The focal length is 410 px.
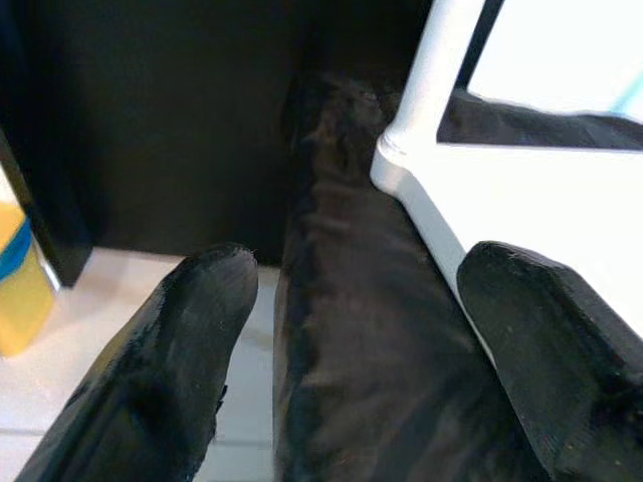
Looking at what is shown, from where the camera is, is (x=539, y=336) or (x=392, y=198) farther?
(x=392, y=198)

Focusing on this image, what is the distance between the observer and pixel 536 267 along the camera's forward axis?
0.073m

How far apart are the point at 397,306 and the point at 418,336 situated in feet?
0.086

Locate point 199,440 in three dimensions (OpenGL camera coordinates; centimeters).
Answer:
(-2.3, -3.6, -7.2)

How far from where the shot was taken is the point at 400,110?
36.2cm

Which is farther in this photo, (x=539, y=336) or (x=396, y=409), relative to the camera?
(x=396, y=409)

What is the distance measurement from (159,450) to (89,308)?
37.09 inches

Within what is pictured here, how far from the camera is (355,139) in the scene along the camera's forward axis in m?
0.457

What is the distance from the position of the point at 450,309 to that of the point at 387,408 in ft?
0.288

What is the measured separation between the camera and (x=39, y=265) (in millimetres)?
820

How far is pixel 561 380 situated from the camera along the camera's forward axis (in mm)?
70

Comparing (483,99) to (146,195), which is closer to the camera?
(483,99)

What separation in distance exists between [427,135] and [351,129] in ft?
0.461

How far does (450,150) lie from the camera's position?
40.5 centimetres

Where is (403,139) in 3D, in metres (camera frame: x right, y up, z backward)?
(0.065, 0.087, -0.361)

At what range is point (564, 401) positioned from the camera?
6.9cm

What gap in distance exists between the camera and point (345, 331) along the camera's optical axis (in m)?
0.251

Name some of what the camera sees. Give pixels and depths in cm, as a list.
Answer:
- leg [431,81]: 32.6 cm
